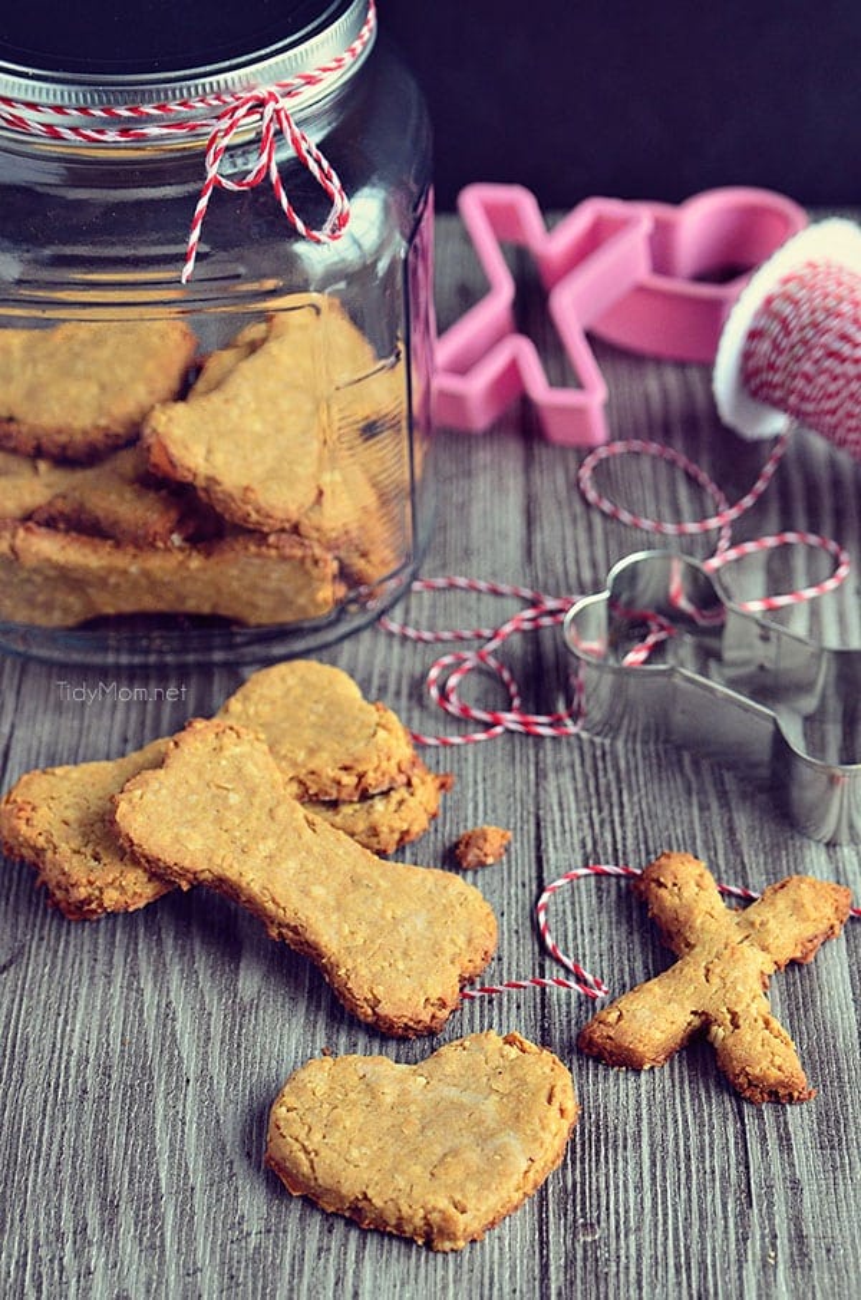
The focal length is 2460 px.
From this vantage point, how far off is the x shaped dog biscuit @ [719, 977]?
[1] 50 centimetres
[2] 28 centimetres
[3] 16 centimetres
[1] 50 centimetres
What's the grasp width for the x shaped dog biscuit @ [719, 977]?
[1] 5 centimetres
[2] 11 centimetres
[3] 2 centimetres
[1] 5 centimetres
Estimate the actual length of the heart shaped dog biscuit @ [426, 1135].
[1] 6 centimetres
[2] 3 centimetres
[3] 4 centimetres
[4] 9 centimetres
[1] 6 centimetres
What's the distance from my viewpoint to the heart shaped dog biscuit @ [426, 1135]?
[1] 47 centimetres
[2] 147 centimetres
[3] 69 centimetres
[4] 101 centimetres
[1] 47 centimetres
